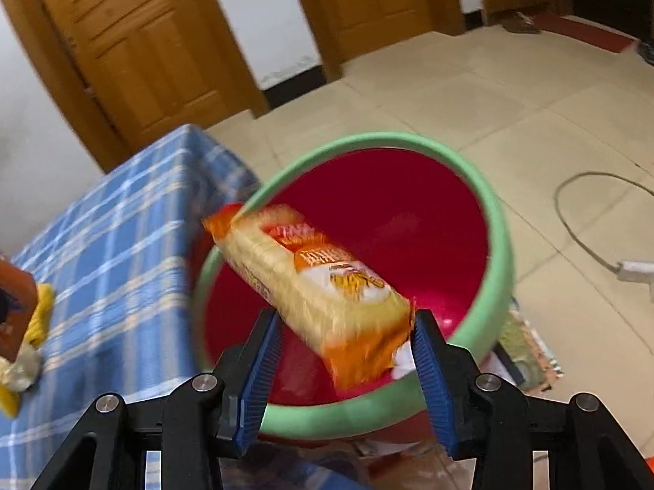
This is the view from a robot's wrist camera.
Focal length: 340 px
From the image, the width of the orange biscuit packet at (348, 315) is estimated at 33 millimeters.
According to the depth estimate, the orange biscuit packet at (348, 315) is 102 millimeters from the camera.
